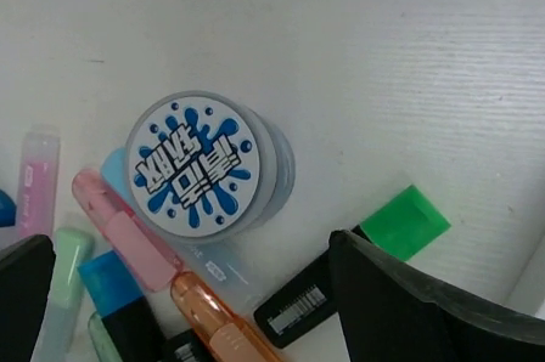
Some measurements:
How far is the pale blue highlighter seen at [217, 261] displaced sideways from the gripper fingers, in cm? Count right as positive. 1.1
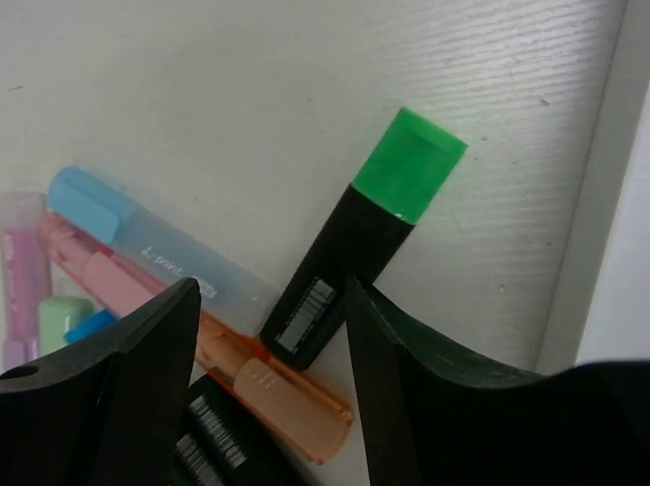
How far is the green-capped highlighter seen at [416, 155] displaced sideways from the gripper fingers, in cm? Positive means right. 4.8
